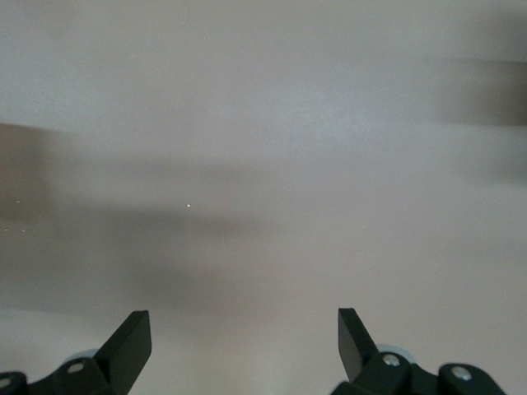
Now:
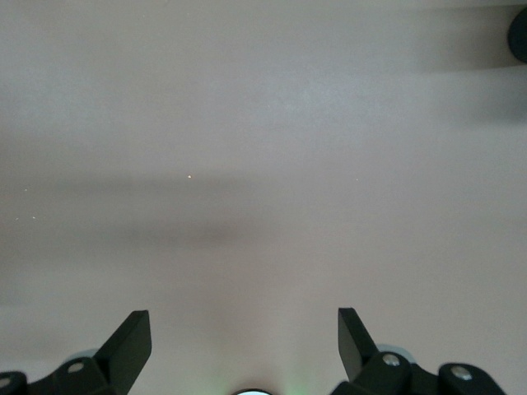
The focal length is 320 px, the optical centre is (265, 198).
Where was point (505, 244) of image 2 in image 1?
[511, 308]
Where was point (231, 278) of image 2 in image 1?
[222, 311]
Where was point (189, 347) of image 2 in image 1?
[171, 376]
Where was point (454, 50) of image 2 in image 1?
[479, 104]
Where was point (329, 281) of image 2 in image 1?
[323, 325]
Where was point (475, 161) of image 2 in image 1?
[489, 220]
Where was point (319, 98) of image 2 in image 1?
[334, 138]
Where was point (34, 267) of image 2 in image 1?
[20, 276]
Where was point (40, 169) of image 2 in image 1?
[37, 179]
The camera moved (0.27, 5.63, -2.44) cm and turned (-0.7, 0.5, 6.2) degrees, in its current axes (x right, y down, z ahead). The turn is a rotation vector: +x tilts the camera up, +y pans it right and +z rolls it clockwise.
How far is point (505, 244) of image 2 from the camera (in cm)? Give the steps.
Same point in image 1: (511, 308)
Lens distortion: small
With the camera's turn undone = (511, 308) rotated by (0.7, -0.5, -6.2) degrees = (516, 276)
Disparity in y = 276 - 244 = 32 px
Pixels from centre = 276 - 198 = 78 px
Depth = (focal length * move down - pixels from centre * move ahead) / disparity = (320 * 5.63 - 78 * (-2.44)) / 32 = (1801.6 - (-190.32)) / 32 = 1991.92 / 32 = 62.2 cm
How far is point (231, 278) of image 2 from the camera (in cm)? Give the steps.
Same point in image 1: (222, 311)
Lens distortion: small
With the camera's turn undone = (222, 311) rotated by (0.7, -0.5, -6.2) degrees = (232, 311)
Disparity in y = 311 - 278 = 33 px
Pixels from centre = 311 - 198 = 113 px
Depth = (focal length * move down - pixels from centre * move ahead) / disparity = (320 * 5.63 - 113 * (-2.44)) / 33 = (1801.6 - (-275.72)) / 33 = 2077.32 / 33 = 62.9 cm
